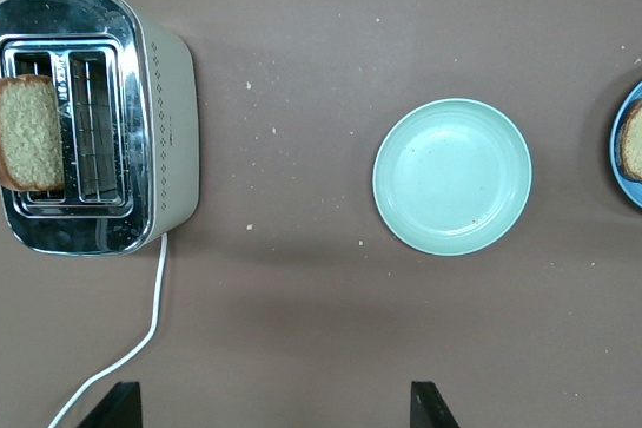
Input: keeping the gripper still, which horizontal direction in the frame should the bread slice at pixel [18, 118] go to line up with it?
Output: right
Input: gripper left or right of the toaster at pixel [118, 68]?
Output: right
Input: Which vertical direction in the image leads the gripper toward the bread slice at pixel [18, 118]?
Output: up
